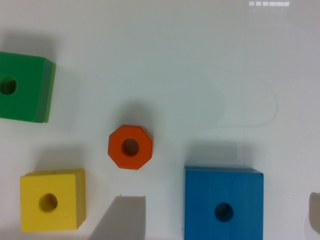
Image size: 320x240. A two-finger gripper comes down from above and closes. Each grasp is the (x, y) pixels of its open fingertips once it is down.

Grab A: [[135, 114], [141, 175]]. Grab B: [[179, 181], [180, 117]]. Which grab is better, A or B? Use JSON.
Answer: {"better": "A", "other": "misses"}

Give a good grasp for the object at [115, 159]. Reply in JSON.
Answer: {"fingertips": [[118, 115], [146, 175]]}

